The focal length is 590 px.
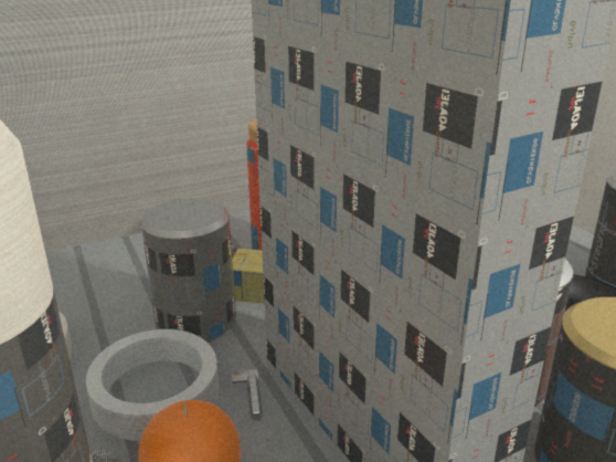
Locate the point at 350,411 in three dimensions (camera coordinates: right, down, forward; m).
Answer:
(0.026, 0.114, 0.375)

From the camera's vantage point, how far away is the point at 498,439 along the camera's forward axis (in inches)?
12.22

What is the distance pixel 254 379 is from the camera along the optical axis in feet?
1.488

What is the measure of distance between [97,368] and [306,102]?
26.2cm

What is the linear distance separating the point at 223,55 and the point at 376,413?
53.3cm

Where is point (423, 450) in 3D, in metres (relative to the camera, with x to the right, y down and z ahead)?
(0.059, 0.114, 0.312)

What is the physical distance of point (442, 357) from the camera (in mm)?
279

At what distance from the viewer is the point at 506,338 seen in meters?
0.278

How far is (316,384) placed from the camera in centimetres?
41.1

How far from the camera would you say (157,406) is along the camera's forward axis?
1.326 ft

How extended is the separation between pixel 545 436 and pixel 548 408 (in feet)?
0.061

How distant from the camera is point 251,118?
790mm

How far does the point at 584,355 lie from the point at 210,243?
10.68 inches

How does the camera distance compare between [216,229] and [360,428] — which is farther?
[216,229]

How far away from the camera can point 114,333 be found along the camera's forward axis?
518mm

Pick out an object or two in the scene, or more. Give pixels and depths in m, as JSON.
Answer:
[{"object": "box", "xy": [423, 213], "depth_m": 0.266}]
